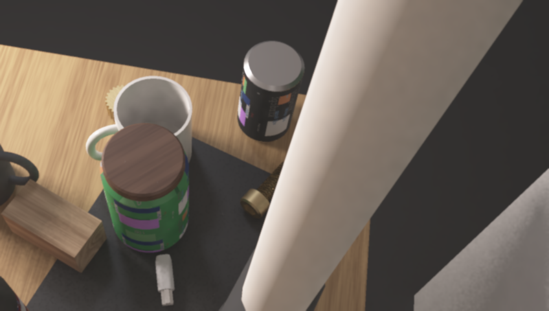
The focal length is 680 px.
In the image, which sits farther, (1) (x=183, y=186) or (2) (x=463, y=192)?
(2) (x=463, y=192)

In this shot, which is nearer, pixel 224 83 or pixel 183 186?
pixel 183 186

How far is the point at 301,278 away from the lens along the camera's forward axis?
430 millimetres

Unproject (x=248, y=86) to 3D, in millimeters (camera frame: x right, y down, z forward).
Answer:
(-29, -75, 741)

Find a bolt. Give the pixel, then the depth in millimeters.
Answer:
(261, 195), 762 millimeters

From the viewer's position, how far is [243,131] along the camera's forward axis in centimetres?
82.5

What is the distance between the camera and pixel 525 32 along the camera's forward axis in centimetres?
196.2

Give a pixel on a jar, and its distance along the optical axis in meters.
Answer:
[146, 186], 0.622 meters

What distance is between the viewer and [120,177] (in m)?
0.623

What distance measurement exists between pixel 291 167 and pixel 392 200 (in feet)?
4.464

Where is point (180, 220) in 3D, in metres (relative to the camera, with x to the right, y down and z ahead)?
(-0.098, 0.068, 0.710)

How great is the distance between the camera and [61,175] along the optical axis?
0.779 metres

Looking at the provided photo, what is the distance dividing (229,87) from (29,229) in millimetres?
301

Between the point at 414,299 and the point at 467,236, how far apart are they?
0.709 feet

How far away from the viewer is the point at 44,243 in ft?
2.311

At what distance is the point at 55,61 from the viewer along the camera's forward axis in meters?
0.849

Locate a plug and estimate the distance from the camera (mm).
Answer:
(165, 278), 726 mm

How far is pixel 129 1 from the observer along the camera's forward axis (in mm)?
1852

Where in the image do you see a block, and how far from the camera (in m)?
(55, 225), 0.699 m

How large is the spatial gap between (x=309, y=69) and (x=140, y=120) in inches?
41.59

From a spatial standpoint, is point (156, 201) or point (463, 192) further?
point (463, 192)
